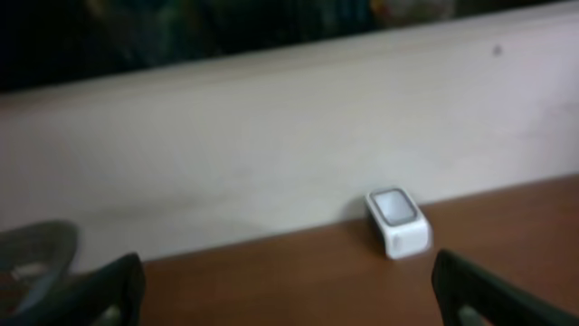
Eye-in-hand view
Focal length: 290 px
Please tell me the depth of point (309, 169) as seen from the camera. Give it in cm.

61.2cm

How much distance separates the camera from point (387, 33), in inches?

20.1in

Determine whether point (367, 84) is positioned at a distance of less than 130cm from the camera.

yep

